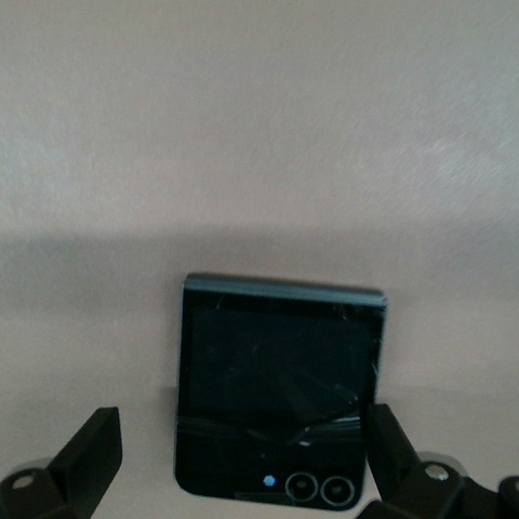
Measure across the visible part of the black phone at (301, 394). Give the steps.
Actual size ≈ 7.0 cm
Endpoints: (179, 383), (372, 401)
Size in pixels = √((372 - 179)² + (401 - 383)²) = 194 px
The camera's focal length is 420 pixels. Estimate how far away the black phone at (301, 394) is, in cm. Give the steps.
Depth = focal length · actual size / size in pixels = 420 · 7.0 / 194 = 15.2 cm
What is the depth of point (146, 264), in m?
0.16
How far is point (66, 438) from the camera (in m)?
0.17
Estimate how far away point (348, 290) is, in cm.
15.0
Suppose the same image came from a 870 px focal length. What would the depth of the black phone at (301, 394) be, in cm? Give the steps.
Depth = focal length · actual size / size in pixels = 870 · 7.0 / 194 = 31.4 cm
